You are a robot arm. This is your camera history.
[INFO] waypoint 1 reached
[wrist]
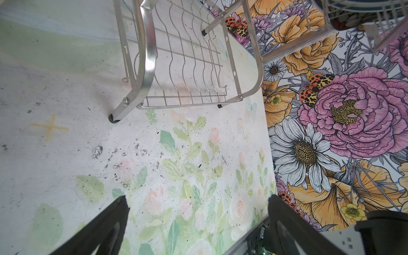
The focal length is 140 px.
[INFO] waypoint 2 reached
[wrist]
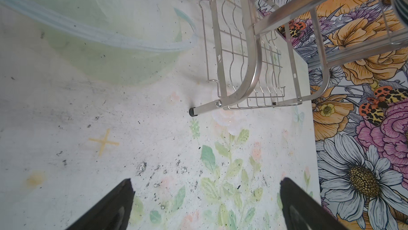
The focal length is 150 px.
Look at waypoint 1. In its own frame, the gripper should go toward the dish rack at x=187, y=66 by 2.6 cm left and 4.2 cm up.
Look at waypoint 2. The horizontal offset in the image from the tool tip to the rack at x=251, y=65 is 5.2 cm right.
